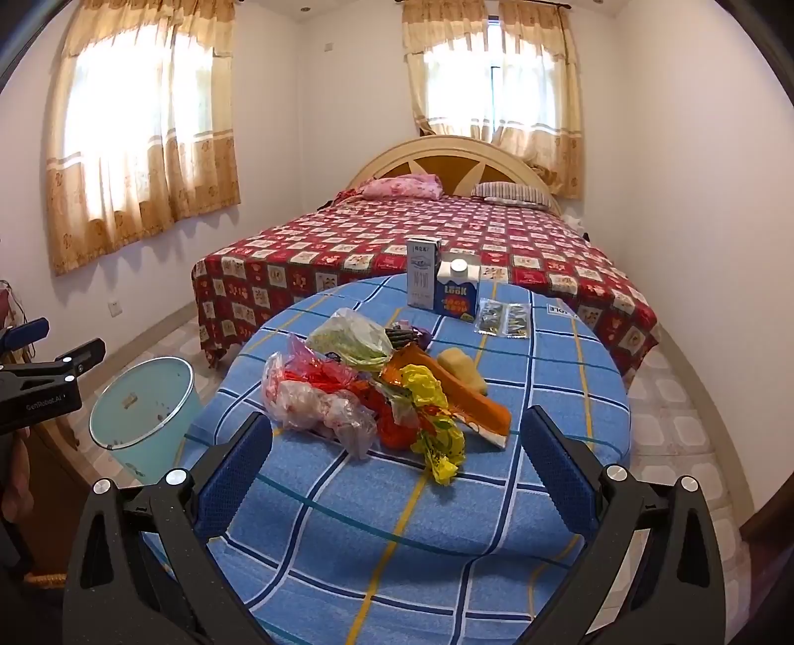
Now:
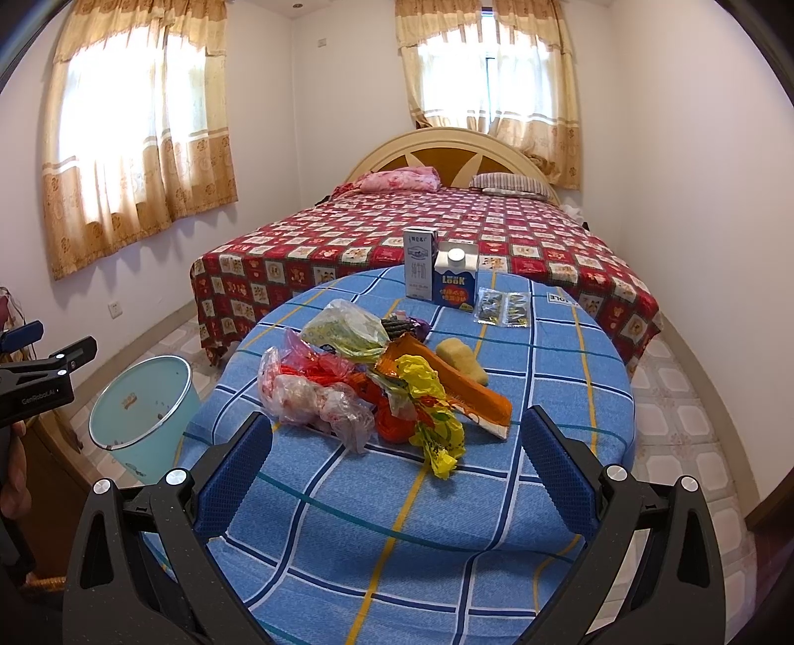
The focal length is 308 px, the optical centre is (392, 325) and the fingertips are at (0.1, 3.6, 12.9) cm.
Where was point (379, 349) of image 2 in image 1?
[383, 357]
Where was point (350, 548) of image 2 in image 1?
[351, 552]
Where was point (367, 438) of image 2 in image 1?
[369, 445]
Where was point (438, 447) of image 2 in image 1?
[439, 455]
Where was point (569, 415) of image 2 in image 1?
[566, 425]
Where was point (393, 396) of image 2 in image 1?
[396, 404]
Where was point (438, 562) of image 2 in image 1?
[436, 566]
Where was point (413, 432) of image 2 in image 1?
[414, 440]
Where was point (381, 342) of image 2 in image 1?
[385, 351]
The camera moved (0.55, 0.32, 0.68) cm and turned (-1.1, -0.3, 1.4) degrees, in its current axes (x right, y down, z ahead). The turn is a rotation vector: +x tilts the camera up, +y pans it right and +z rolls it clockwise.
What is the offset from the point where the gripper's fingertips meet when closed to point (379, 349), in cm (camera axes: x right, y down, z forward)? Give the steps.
Same point in image 1: (383, 357)
Lens distortion: small
Without the rotation = (383, 357) rotated by (1.1, 0.3, -1.4) degrees = (385, 351)
Parallax in x = 385 − 379 = 6 px, too small to triangulate
Estimated depth ≈ 29.0 cm
Right of the camera = (x − centre x) × depth / focal length = (379 − 392) × 29.0 / 308 = -1.2 cm
Down from the camera = (y − centre y) × depth / focal length = (349 − 325) × 29.0 / 308 = 2.3 cm
Offset = (right, down, depth) − fingertips = (-1.2, 2.3, 29.0) − (0.1, 3.6, 12.9) = (-1.3, -1.3, 16.1) cm
Is that point where the fingertips would close? no
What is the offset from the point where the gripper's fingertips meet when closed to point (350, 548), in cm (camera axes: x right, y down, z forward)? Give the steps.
Same point in image 1: (351, 552)
Lens distortion: too large to triangulate
Estimated depth ≈ 19.3 cm
Right of the camera ≈ -3.3 cm
Down from the camera ≈ 17.5 cm
Offset = (right, down, depth) − fingertips = (-3.3, 17.5, 19.3) − (0.1, 3.6, 12.9) = (-3.4, 13.9, 6.4) cm
Is that point where the fingertips would close? no
